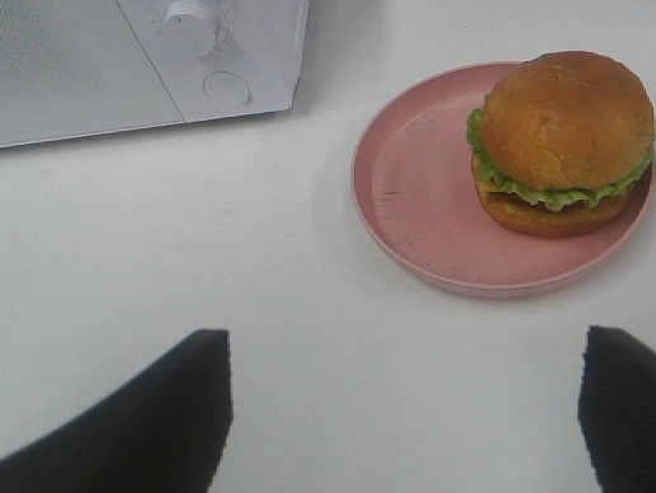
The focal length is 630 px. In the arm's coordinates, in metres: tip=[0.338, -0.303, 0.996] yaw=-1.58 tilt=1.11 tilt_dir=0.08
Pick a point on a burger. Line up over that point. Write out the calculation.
Burger: at (565, 137)
Where the gripper would land: below the picture
Gap right in the picture ~ 0.071 m
Gap up in the picture ~ 0.208 m
Picture right, in the arm's axes = (cos(yaw), sin(yaw)) = (cos(-1.58), sin(-1.58)) = (-0.009, -1.000)
Picture up, in the arm's axes = (-sin(yaw), cos(yaw)) = (1.000, -0.009)
Move = gap right * picture right + gap up * picture up = 0.071 * (-0.009, -1.000) + 0.208 * (1.000, -0.009) = (0.207, -0.073) m
New position = tip + move = (0.338, -0.303) + (0.207, -0.073) = (0.545, -0.376) m
Distance to move = sqrt(0.207**2 + (-0.073)**2) = 0.219 m
Already lined up (within 0.02 m)? 0.219 >= 0.02, so no
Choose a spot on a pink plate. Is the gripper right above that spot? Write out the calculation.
Pink plate: at (419, 200)
Where the gripper would land: below the picture
Gap right in the picture ~ -0.020 m
Gap up in the picture ~ 0.253 m
Picture right, in the arm's axes = (cos(yaw), sin(yaw)) = (cos(-1.58), sin(-1.58)) = (-0.009, -1.000)
Picture up, in the arm's axes = (-sin(yaw), cos(yaw)) = (1.000, -0.009)
Move = gap right * picture right + gap up * picture up = -0.020 * (-0.009, -1.000) + 0.253 * (1.000, -0.009) = (0.253, 0.018) m
New position = tip + move = (0.338, -0.303) + (0.253, 0.018) = (0.591, -0.285) m
Distance to move = sqrt(0.253**2 + 0.018**2) = 0.254 m
Lined up (within 0.02 m)? 0.254 >= 0.02, so no
